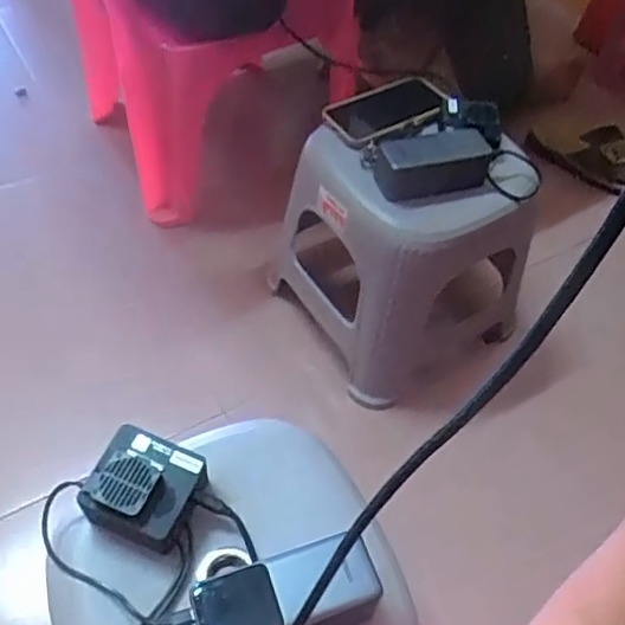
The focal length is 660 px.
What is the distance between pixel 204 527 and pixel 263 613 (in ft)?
0.34

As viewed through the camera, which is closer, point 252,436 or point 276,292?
point 252,436

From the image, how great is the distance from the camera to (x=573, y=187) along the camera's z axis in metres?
1.25

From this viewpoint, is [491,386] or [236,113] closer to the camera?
[491,386]

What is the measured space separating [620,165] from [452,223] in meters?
0.66

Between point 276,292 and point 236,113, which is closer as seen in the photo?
point 276,292

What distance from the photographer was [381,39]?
3.590 feet

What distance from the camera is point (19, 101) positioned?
1456mm

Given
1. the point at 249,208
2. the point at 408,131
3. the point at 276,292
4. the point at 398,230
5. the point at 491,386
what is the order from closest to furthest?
the point at 491,386 → the point at 398,230 → the point at 408,131 → the point at 276,292 → the point at 249,208

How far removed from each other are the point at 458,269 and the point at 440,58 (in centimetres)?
60.2

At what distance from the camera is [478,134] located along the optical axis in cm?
81.0

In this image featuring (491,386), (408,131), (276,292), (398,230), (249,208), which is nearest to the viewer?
(491,386)

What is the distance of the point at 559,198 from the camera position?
1251 millimetres

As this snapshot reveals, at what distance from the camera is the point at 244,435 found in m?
0.59

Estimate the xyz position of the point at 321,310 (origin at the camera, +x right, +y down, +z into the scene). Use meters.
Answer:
(0.014, -0.003, 1.083)

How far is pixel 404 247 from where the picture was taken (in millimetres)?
770

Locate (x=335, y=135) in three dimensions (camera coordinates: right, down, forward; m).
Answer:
(0.029, -0.226, 0.847)

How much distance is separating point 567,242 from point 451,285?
1.558 feet

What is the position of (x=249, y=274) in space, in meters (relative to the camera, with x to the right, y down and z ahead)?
(-0.102, -0.062, 1.066)

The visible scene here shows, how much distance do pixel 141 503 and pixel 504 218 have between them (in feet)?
1.76

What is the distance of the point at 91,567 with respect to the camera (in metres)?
0.51

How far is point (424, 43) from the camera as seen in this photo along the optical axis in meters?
1.18

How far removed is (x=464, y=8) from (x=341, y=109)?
1.566 ft
